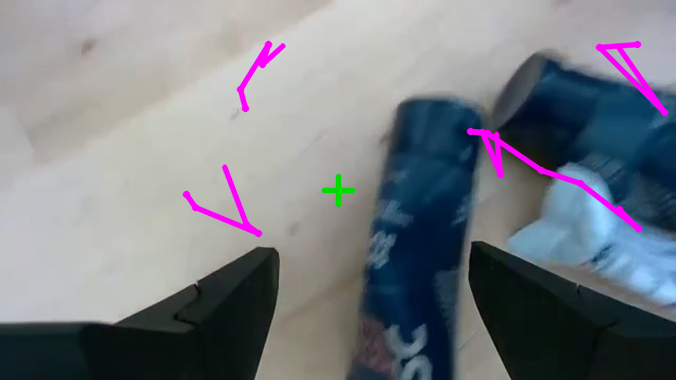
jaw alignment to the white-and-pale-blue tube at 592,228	7.7 cm to the right, 0.4 cm up
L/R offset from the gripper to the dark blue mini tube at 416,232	1.4 cm to the right
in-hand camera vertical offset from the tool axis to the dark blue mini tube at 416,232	0.6 cm up
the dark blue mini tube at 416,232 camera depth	10.9 cm
